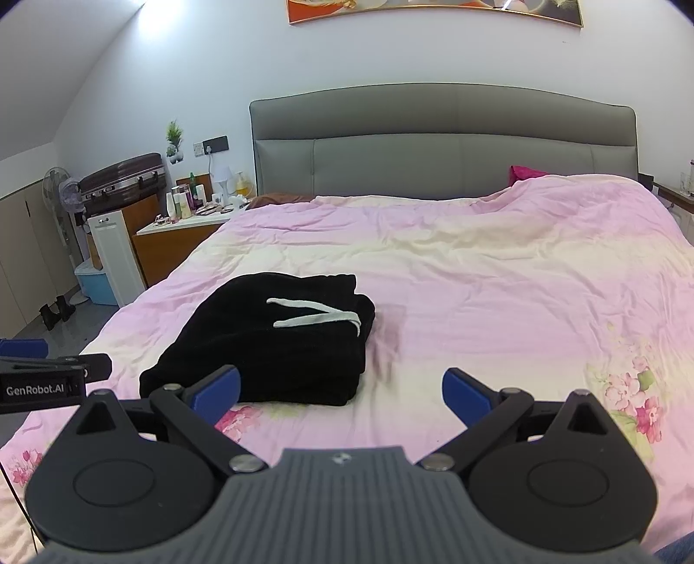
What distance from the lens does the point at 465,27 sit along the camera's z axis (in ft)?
3.403

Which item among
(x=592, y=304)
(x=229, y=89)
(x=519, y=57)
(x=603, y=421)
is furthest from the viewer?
(x=229, y=89)

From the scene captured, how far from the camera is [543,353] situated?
44.0 centimetres

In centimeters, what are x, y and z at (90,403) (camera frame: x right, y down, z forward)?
(-7.2, 3.2, 6.7)

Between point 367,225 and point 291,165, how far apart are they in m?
0.659

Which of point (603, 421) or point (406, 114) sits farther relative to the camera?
point (406, 114)

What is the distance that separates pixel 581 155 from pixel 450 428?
133.6cm

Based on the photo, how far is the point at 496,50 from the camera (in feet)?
3.456

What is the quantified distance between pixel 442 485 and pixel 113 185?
2.028m

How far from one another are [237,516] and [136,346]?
63.4 cm

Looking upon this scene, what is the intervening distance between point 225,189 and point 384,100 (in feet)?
3.152

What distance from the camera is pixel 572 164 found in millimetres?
1032

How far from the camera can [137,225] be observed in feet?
5.184

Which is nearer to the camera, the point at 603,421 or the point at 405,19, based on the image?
the point at 603,421

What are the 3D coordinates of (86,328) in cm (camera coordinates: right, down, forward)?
(-188.7, 27.0, 181.7)

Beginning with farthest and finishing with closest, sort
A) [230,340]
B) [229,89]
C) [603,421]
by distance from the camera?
[229,89]
[230,340]
[603,421]

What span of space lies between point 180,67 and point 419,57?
1.352 m

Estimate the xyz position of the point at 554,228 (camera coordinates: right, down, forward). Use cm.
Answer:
(58.9, -17.7, 75.2)

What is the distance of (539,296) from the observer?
0.568m

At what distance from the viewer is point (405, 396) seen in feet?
1.356

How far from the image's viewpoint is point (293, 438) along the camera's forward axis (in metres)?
0.367

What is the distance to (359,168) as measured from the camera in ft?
4.267

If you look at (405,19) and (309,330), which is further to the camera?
(405,19)
